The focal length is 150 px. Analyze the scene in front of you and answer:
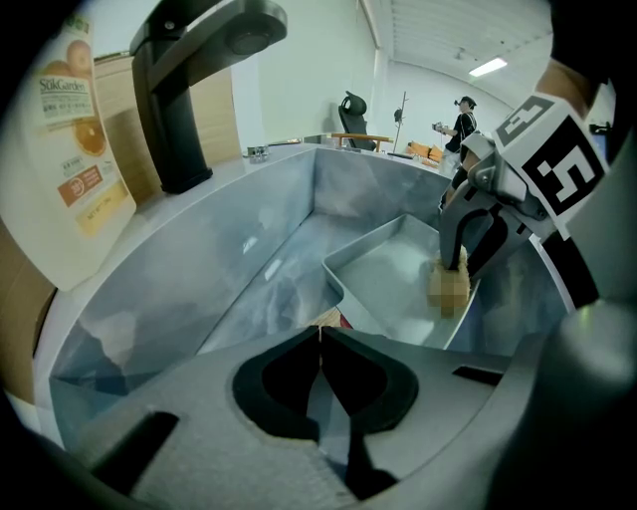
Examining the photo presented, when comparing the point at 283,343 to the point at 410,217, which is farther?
the point at 410,217

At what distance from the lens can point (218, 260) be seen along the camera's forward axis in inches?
5.35

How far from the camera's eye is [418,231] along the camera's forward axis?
0.235 m

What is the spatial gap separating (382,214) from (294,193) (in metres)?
0.173

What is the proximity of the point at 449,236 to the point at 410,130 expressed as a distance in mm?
4131

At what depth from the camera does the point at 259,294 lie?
188 millimetres

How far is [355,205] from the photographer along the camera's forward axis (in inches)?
11.43

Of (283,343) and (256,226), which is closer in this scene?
(283,343)

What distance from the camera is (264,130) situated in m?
0.534

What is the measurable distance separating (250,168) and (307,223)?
0.539ft

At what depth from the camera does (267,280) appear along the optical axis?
0.204 m

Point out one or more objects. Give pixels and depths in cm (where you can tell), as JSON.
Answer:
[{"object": "orange label", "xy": [76, 129]}, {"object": "black faucet", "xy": [175, 120]}, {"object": "rectangular metal pan", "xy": [397, 289], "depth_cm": 18.6}, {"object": "steel sink", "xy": [218, 259], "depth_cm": 13.5}]

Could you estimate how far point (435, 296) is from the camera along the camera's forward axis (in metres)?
0.156

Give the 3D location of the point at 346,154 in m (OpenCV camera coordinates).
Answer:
(0.051, -0.168, 0.230)

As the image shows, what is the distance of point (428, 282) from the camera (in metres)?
0.190

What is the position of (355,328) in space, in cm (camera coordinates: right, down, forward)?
(3.4, 6.7, 12.2)

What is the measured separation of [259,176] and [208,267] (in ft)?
0.354

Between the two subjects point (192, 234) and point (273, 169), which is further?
point (273, 169)
